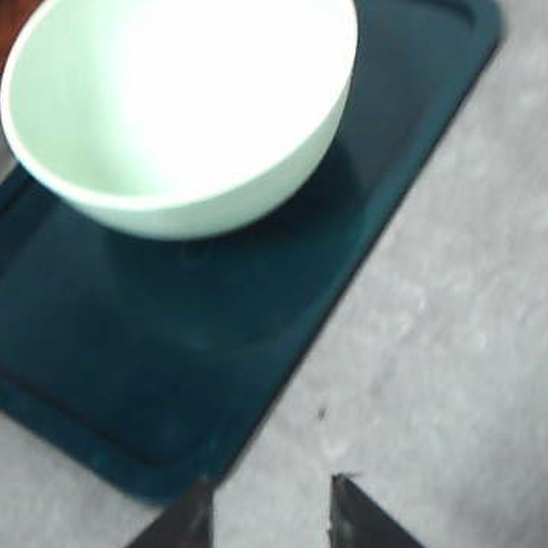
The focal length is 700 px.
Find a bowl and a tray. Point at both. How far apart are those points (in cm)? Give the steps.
Bowl: at (174, 92), depth ≈ 30.9 cm
Tray: at (143, 356), depth ≈ 27.3 cm
Offset in the image plane ≈ 11.5 cm
Depth offset = 30.9 - 27.3 = 3.6 cm
Total distance = √(offset in the image plane² + depth offset²) = √(11.5² + 3.6²) = 12.1 cm
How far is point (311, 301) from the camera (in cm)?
27.0
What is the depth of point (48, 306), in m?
0.290
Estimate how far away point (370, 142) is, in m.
0.299
